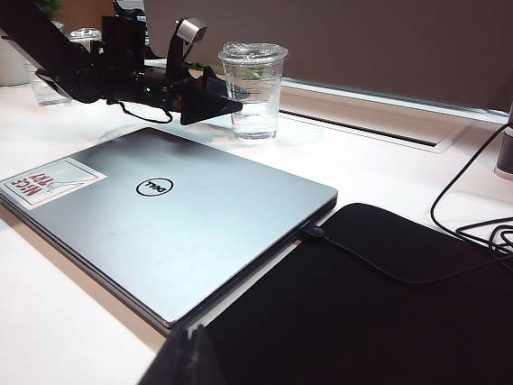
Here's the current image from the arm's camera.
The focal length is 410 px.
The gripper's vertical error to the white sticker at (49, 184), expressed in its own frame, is 162 mm down.
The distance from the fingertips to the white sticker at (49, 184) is 416 mm.
